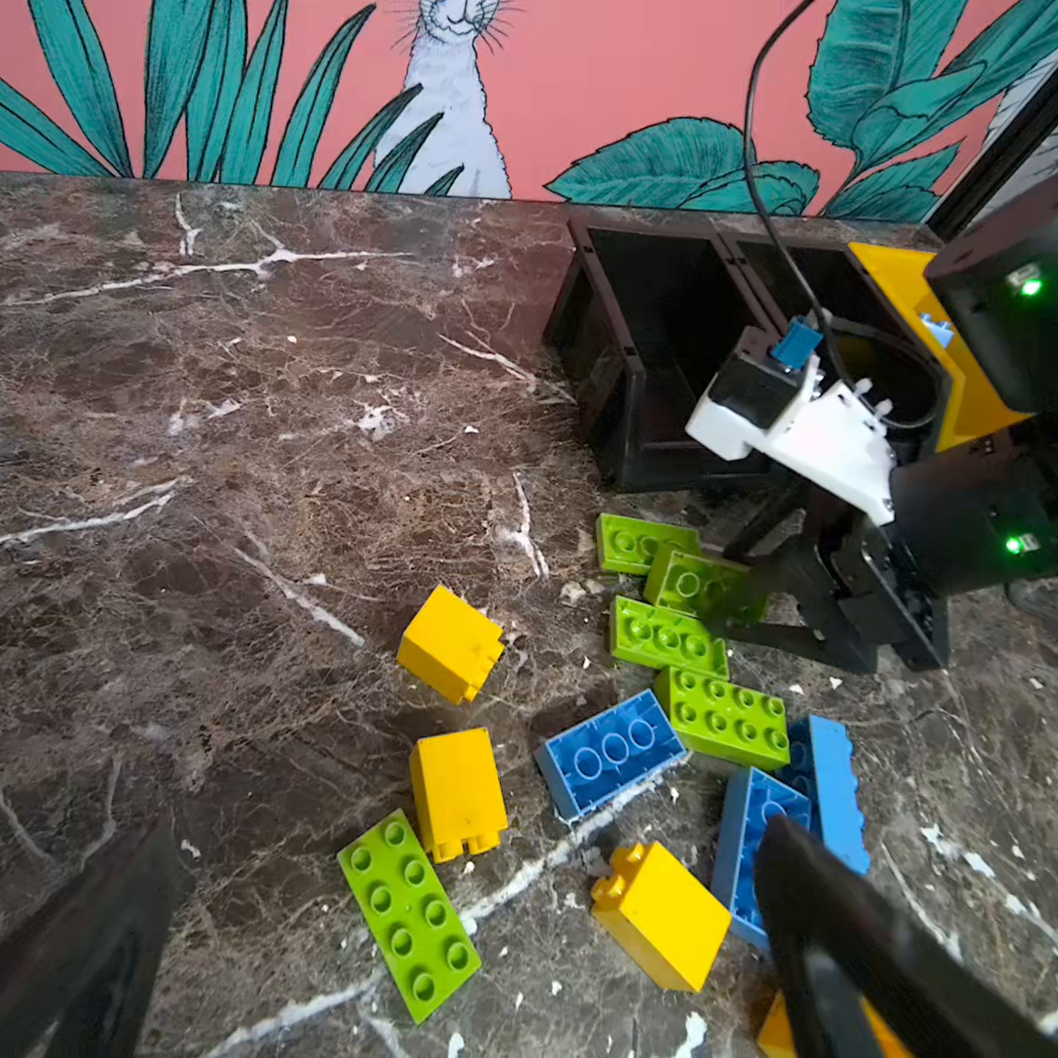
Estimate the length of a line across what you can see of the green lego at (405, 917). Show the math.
True size: about 3.1 cm
Edges: (373, 934), (446, 896)
Size in pixels = sqrt((446 - 373)^2 + (934 - 896)^2) = 82 px
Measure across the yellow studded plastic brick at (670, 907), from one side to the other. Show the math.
True size: about 4.0 cm
Edges: (626, 952), (697, 880)
Size in pixels = sqrt((697 - 626)^2 + (952 - 880)^2) = 101 px
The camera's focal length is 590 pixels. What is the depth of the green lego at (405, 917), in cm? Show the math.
Distance = focal length * true size / size in pixels = 590 * 3.1 / 82 = 22.3 cm
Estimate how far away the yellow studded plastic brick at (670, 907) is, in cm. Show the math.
Distance = focal length * true size / size in pixels = 590 * 4.0 / 101 = 23.4 cm
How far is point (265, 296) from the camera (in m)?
0.425
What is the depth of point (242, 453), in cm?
35.2
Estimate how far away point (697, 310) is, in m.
0.450
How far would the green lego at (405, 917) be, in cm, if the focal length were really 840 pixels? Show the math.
Distance = focal length * true size / size in pixels = 840 * 3.1 / 82 = 31.8 cm
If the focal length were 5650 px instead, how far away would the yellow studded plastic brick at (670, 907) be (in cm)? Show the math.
Distance = focal length * true size / size in pixels = 5650 * 4.0 / 101 = 223.8 cm
